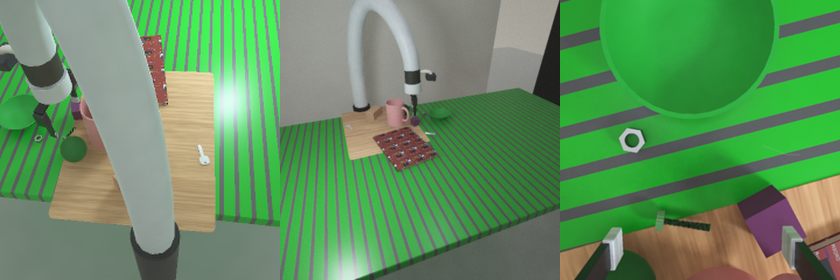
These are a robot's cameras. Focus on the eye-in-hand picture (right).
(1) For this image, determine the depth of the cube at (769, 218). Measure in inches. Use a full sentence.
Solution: The depth of the cube at (769, 218) is 6.6 inches.
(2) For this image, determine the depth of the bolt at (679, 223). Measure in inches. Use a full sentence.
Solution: The depth of the bolt at (679, 223) is 7.4 inches.
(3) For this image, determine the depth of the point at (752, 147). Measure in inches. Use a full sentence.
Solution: The depth of the point at (752, 147) is 7.6 inches.
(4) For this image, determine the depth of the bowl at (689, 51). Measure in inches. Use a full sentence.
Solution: The depth of the bowl at (689, 51) is 7.1 inches.
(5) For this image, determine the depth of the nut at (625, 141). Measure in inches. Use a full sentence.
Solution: The depth of the nut at (625, 141) is 7.2 inches.
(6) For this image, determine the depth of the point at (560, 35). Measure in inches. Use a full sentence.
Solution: The depth of the point at (560, 35) is 7.1 inches.
